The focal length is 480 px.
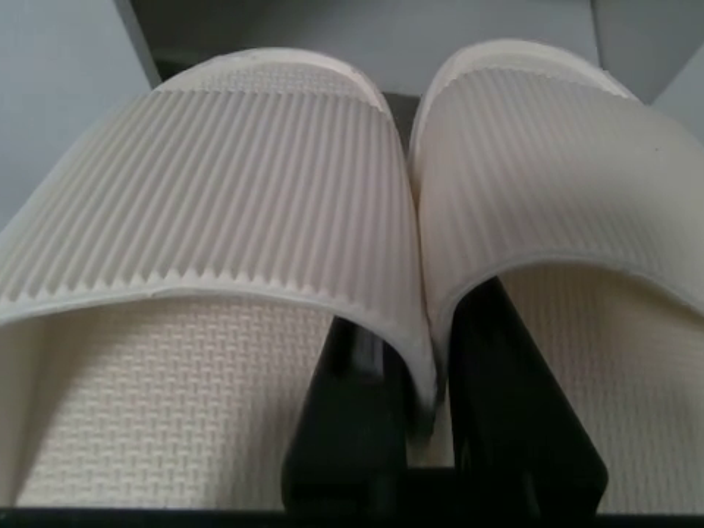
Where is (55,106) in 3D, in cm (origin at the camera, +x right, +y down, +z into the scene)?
(-16.0, -8.6, 26.8)

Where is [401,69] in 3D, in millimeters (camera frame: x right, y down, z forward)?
(33, -130, 317)

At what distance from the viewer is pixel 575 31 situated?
33.0cm

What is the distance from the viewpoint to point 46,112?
274 millimetres

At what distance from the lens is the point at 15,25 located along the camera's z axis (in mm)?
225

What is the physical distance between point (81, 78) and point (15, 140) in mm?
88

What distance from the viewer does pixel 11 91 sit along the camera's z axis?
264 mm

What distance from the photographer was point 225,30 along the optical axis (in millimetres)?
343

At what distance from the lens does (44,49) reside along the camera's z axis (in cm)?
23.4

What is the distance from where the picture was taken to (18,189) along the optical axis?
353 millimetres

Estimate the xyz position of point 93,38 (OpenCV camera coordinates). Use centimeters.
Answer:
(-11.8, -10.3, 22.4)

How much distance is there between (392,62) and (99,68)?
175 mm

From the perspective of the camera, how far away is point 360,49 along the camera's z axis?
1.068ft

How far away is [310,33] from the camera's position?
0.336m
